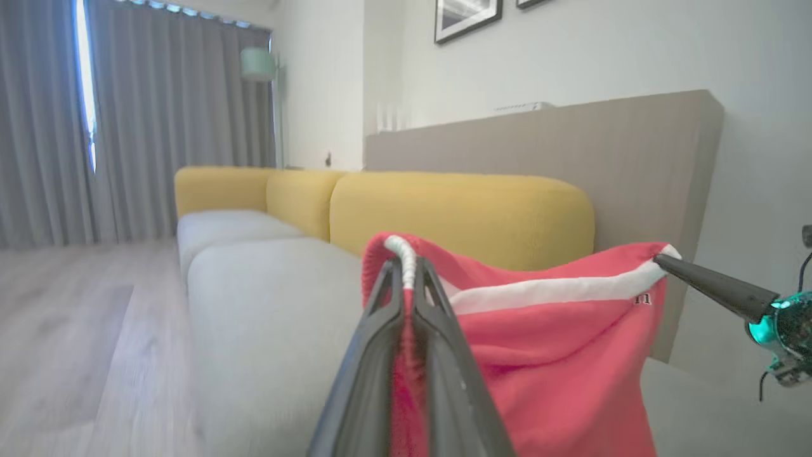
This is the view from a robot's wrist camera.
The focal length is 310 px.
(1) The yellow cushion located at (514, 221) or the fabric located at (184, 115), which one's closer? Answer in a sentence.
Solution: That would be the yellow cushion.
(2) The teal lamp shade: how wide? [meters] Tell me briefly.
Solution: Approximately 0.28 m.
(3) How long would a straight line from the yellow cushion located at (514, 221) to the fabric located at (184, 115) be? [meters] Answer in a sentence.
Solution: That's roughly 3.30 m.
(4) distance from camera to the teal lamp shade? [meters] Answer in a sentence.
Solution: It's 2.61 m away.
